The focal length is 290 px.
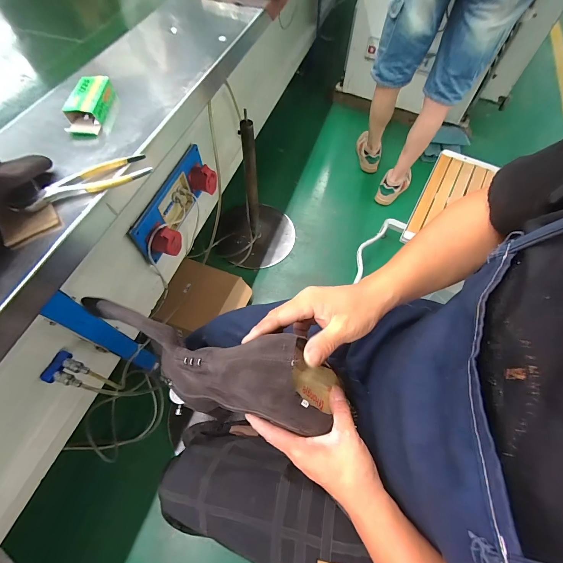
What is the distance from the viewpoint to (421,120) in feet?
3.574

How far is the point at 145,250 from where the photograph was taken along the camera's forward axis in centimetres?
79.0

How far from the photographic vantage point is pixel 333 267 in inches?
49.46

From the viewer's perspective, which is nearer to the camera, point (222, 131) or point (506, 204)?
point (506, 204)

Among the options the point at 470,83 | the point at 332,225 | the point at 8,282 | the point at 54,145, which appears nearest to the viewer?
the point at 8,282

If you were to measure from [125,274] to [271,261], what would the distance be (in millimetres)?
549

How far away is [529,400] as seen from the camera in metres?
0.195

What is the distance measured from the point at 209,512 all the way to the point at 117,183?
492mm

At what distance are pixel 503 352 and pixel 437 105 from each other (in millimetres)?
1132

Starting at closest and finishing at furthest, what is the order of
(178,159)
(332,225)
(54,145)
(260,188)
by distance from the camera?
(54,145) < (178,159) < (332,225) < (260,188)

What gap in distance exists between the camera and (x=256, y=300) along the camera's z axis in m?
1.140

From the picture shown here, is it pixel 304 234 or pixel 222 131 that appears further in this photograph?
pixel 304 234

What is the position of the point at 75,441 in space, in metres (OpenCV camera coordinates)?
(-0.628, 0.486, 0.891)

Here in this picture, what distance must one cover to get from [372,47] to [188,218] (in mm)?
1290

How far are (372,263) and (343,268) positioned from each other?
121mm

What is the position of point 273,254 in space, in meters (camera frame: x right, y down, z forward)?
(-0.033, -0.111, 1.227)

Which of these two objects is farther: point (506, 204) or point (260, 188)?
point (260, 188)

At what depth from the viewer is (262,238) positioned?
4.204 ft

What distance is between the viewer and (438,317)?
0.326 m

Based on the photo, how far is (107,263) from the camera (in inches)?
32.36

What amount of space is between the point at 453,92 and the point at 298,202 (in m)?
0.680

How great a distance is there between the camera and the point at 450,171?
2.761 feet

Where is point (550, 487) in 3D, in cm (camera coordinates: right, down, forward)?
(15.1, 11.6, 16.5)
